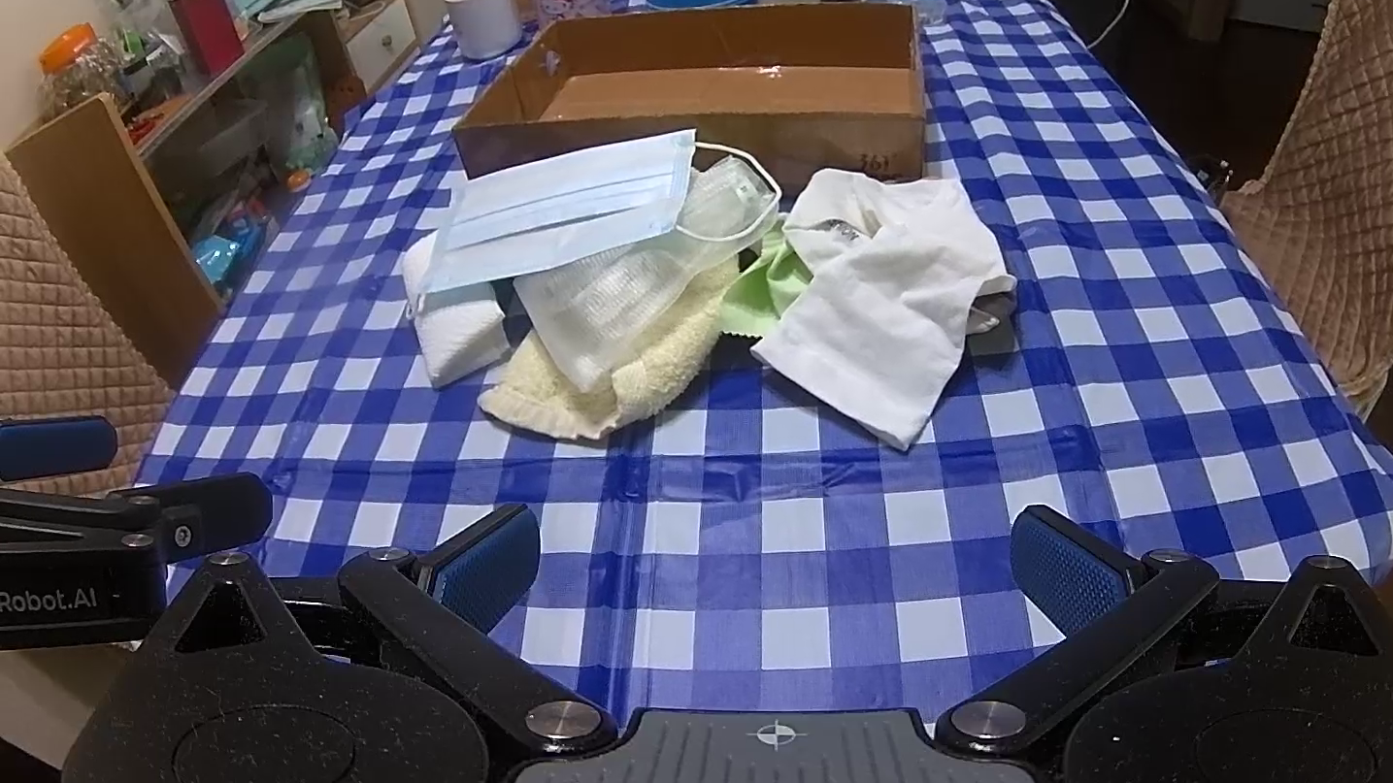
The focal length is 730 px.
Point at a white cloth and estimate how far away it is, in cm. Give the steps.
Position in the image: (903, 258)
Edges: (786, 225), (964, 339)
Size in pixels = sqrt((964 - 786)^2 + (339 - 225)^2) = 211 px
Actual size: about 11.2 cm
Distance from the camera = focal length * actual size / size in pixels = 730 * 11.2 / 211 = 38.7 cm
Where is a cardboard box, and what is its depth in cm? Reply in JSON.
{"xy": [806, 87], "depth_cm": 60.0}
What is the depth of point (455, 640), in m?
0.068
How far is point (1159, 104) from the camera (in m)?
2.016
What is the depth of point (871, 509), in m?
0.319
